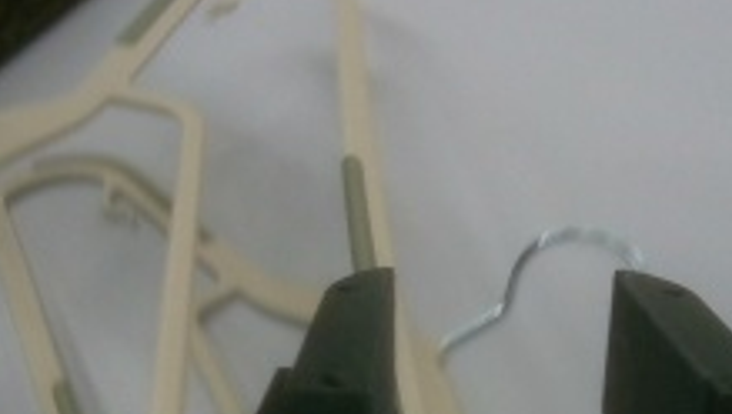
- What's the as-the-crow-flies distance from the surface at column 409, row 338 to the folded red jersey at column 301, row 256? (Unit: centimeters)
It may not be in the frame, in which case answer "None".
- None
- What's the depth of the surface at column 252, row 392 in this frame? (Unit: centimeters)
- 26.0 cm
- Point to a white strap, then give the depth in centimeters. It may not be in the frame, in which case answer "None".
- None
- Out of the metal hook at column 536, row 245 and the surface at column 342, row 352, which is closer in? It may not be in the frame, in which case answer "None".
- the surface at column 342, row 352
